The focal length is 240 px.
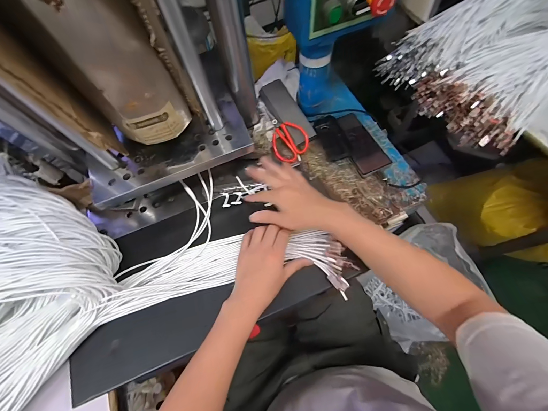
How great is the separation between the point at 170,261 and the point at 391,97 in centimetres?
162.4

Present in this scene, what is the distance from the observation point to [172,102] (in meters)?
0.358

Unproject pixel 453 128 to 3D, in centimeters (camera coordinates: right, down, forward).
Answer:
(47.0, -20.0, 63.1)

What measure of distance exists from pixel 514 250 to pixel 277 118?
3.197 ft

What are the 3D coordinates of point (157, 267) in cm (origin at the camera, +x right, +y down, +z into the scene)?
(-21.5, 11.5, 44.7)

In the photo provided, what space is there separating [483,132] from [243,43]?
23.62 inches

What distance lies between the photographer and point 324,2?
35.5 centimetres

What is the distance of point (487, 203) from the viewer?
2.643 ft

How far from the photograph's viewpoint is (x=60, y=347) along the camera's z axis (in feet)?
1.305

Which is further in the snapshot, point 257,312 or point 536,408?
point 257,312

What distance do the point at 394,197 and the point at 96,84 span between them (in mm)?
515

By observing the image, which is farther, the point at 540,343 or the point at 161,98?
the point at 161,98

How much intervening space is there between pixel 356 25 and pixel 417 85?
35.9cm

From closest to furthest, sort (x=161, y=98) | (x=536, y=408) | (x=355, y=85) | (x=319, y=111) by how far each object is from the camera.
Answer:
1. (x=536, y=408)
2. (x=161, y=98)
3. (x=319, y=111)
4. (x=355, y=85)

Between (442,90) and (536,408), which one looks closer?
(536,408)

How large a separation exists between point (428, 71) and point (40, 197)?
0.889 metres

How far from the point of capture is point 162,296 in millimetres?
425

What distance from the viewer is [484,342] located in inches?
10.68

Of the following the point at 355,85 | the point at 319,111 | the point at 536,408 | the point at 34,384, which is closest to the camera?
the point at 536,408

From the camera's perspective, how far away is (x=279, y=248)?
1.378 ft

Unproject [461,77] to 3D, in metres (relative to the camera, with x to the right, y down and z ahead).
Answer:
(0.448, -0.306, 0.576)

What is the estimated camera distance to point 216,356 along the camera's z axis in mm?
344

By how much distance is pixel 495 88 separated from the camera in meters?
0.547
